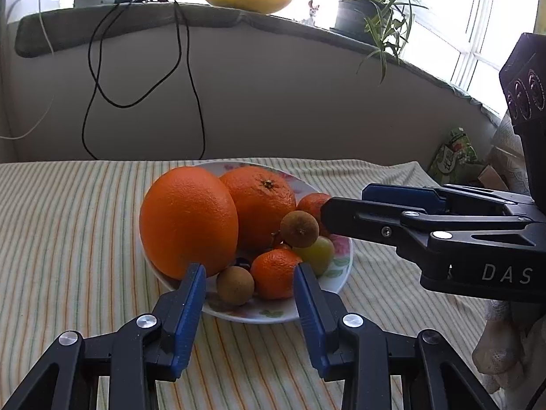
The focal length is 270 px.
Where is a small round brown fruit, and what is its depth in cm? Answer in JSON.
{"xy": [297, 228], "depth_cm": 17.9}
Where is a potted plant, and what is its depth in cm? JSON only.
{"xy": [376, 13], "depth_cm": 39.9}
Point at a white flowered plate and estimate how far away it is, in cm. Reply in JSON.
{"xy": [263, 312], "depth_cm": 16.4}
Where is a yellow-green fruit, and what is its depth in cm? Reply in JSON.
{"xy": [319, 254], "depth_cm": 19.2}
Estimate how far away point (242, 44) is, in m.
0.428
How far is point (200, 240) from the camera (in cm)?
14.7
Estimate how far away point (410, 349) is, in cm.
6.2
